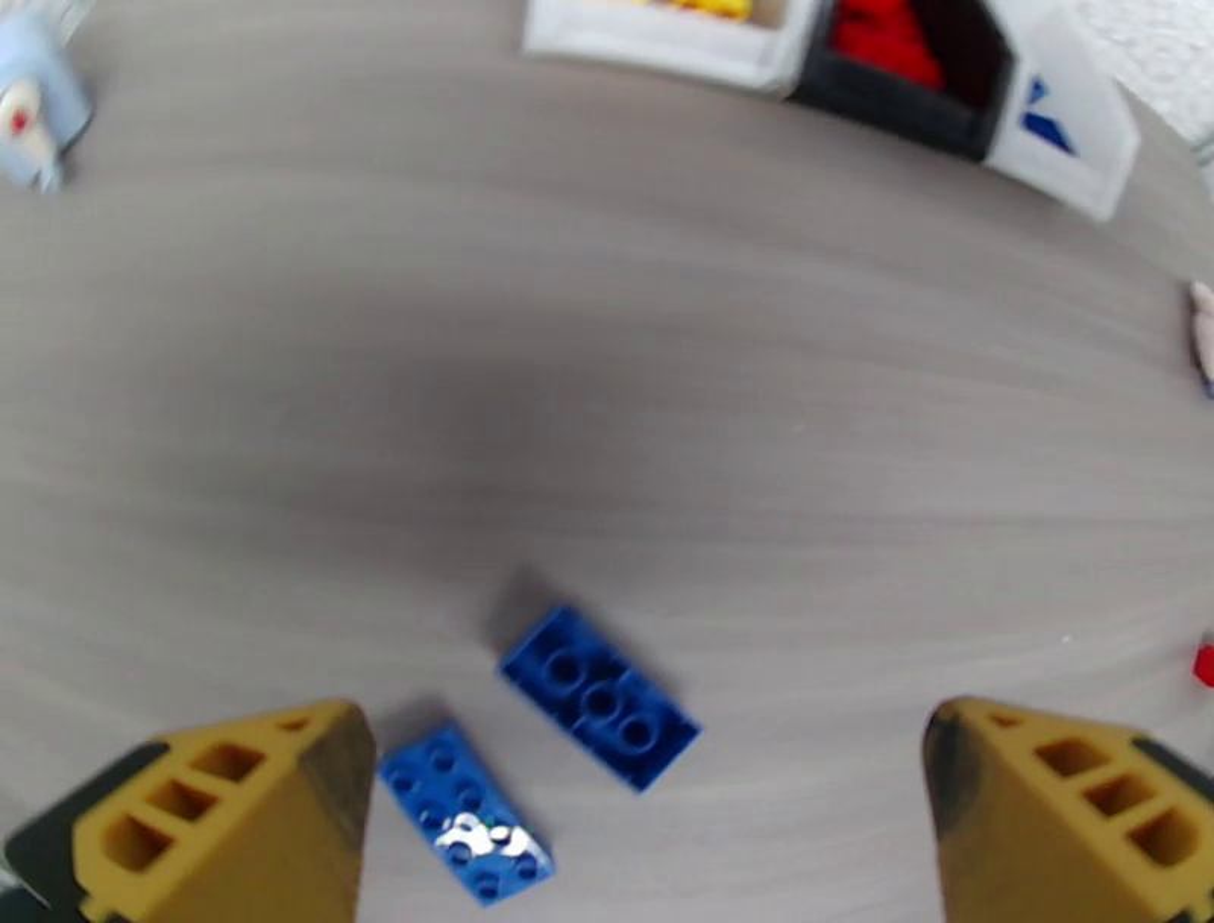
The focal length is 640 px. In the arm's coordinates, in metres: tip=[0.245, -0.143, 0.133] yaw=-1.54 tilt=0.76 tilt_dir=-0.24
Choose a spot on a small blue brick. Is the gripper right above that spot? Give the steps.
Small blue brick: at (436, 776)
Going straight down, the gripper lands at: (557, 671)
Error right in the image ≈ -0.040 m
Error up in the image ≈ -0.038 m
Image right, in the arm's axes = (cos(yaw), sin(yaw)) = (cos(-1.54), sin(-1.54)) = (0.031, -1.000)
Image up, in the arm's axes = (-sin(yaw), cos(yaw)) = (1.000, 0.031)
Move = error right × image right + error up × image up = -0.040 × (0.031, -1.000) + (-0.038) × (1.000, 0.031) = (-0.039, 0.039) m
New position = tip + move = (0.245, -0.143) + (-0.039, 0.039) = (0.206, -0.104) m
Distance to move = √((-0.039)² + 0.039²) = 0.055 m
Lined up (within 0.02 m)? 0.055 ≥ 0.02, so no
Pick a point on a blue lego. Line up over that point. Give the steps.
Blue lego: at (578, 680)
Going straight down, the gripper lands at: (557, 671)
Error right in the image ≈ 0.007 m
Error up in the image ≈ -0.002 m
Image right, in the arm's axes = (cos(yaw), sin(yaw)) = (cos(-1.54), sin(-1.54)) = (0.031, -1.000)
Image up, in the arm's axes = (-sin(yaw), cos(yaw)) = (1.000, 0.031)
Move = error right × image right + error up × image up = 0.007 × (0.031, -1.000) + (-0.002) × (1.000, 0.031) = (-0.002, -0.007) m
New position = tip + move = (0.245, -0.143) + (-0.002, -0.007) = (0.243, -0.150) m
Distance to move = √((-0.002)² + (-0.007)²) = 0.007 m
Already lined up (within 0.02 m)? 0.007 < 0.02, so yes
